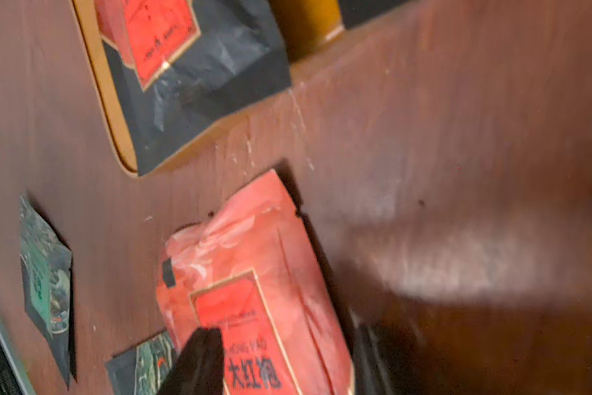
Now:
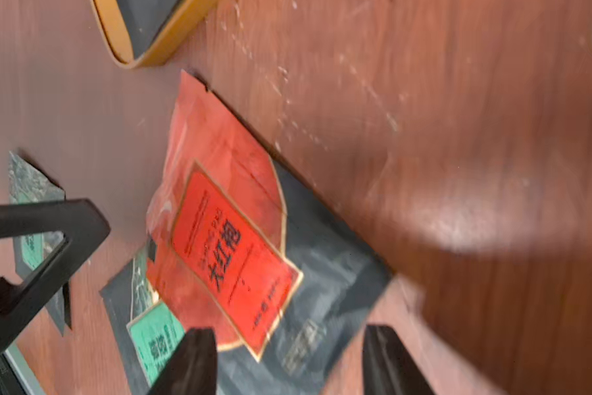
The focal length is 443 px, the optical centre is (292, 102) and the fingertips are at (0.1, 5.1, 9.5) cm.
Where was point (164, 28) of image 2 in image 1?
[169, 156]
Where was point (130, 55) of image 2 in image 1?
[135, 165]
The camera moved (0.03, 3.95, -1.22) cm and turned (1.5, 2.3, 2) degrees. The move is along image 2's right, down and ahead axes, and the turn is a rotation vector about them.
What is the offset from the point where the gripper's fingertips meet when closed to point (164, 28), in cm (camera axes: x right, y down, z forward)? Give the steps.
Same point in image 1: (169, 156)
Lens distortion: small
With the camera's turn undone = (169, 156) rotated by (-1.5, -2.3, -2) degrees = (151, 173)
Disparity in y = 173 - 28 = 145 px
Pixels from centre = 173 - 102 = 71 px
Depth = (focal length * move down - pixels from centre * move ahead) / disparity = (443 * 3.95 - 71 * (-1.22)) / 145 = (1749.85 - (-86.62)) / 145 = 1836.47 / 145 = 12.7 cm
Right of the camera = (x - centre x) * depth / focal length = (164 - 292) * 12.7 / 443 = -3.7 cm
Down from the camera = (y - centre y) * depth / focal length = (28 - 102) * 12.7 / 443 = -2.1 cm
Offset = (right, down, depth) - fingertips = (-3.7, -2.1, 12.7) - (0.1, 5.1, 9.5) = (-3.8, -7.2, 3.2) cm
Would the fingertips close on that exact spot? no
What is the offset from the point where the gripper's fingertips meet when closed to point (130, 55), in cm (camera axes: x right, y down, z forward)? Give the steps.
Same point in image 1: (135, 165)
Lens distortion: small
With the camera's turn undone = (135, 165) rotated by (-1.5, -2.3, -2) degrees = (117, 184)
Disparity in y = 184 - 55 = 129 px
Pixels from centre = 184 - 102 = 82 px
Depth = (focal length * move down - pixels from centre * move ahead) / disparity = (443 * 3.95 - 82 * (-1.22)) / 129 = (1749.85 - (-100.04)) / 129 = 1849.89 / 129 = 14.3 cm
Right of the camera = (x - centre x) * depth / focal length = (130 - 292) * 14.3 / 443 = -5.2 cm
Down from the camera = (y - centre y) * depth / focal length = (55 - 102) * 14.3 / 443 = -1.5 cm
Offset = (right, down, depth) - fingertips = (-5.2, -1.5, 14.3) - (0.1, 5.1, 9.5) = (-5.3, -6.6, 4.8) cm
Would the fingertips close on that exact spot? no
